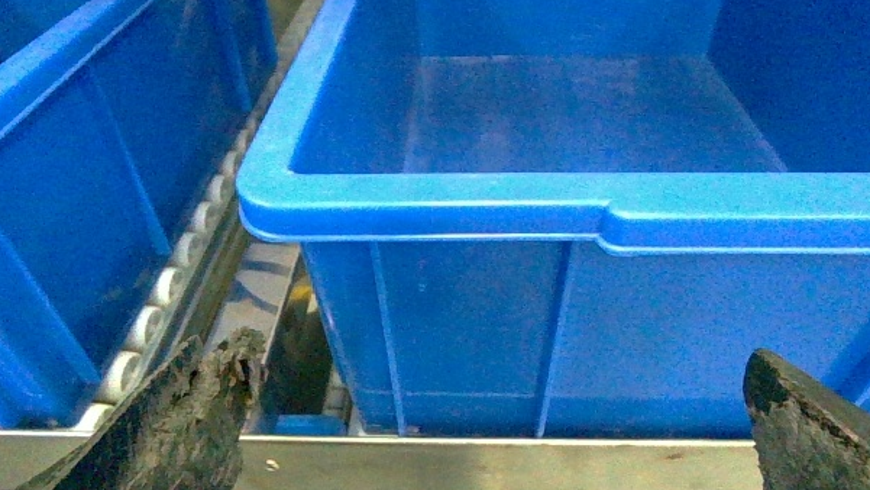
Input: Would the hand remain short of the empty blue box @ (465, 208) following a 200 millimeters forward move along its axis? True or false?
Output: false
